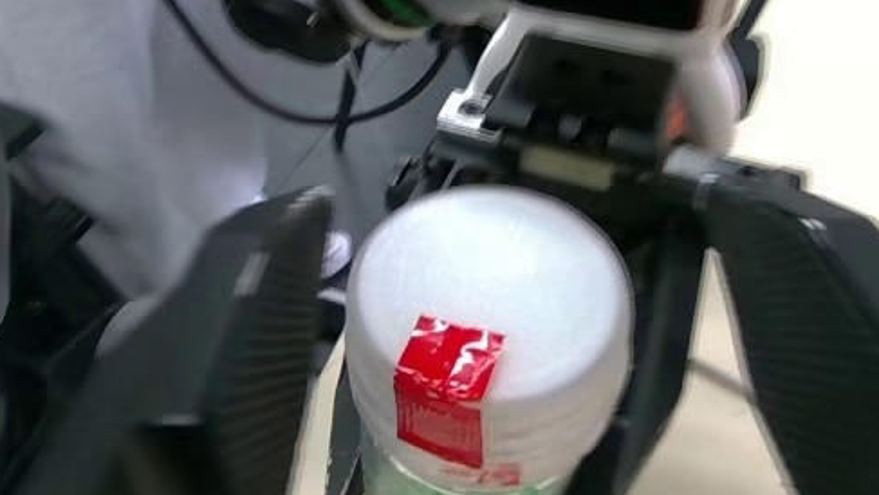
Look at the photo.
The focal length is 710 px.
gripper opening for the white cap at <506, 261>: 37mm
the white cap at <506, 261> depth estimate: 98mm
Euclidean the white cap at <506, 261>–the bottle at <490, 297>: 7mm
